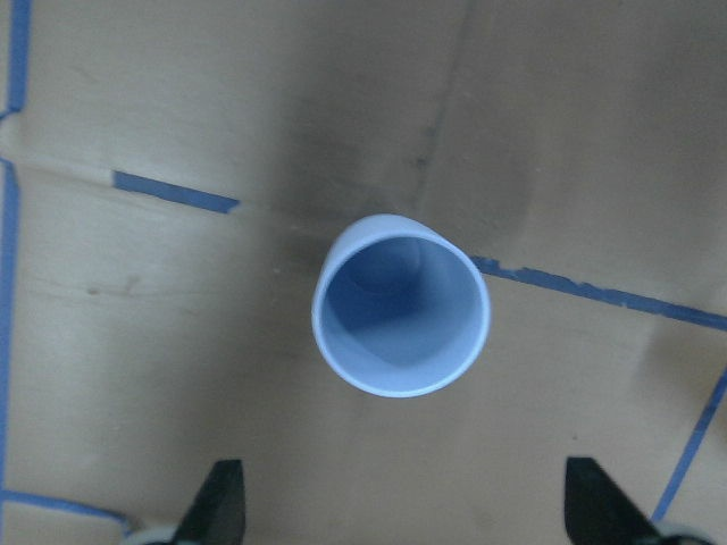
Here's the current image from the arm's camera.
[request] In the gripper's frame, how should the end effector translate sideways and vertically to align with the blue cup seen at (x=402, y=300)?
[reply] right by 1.0 cm, then up by 2.3 cm
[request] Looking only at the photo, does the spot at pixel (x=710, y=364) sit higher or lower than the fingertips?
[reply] higher
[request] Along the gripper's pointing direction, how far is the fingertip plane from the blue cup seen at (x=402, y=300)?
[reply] about 17.5 cm
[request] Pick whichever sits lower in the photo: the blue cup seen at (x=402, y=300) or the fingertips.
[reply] the fingertips
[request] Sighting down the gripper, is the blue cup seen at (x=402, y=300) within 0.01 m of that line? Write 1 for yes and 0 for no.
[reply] 0
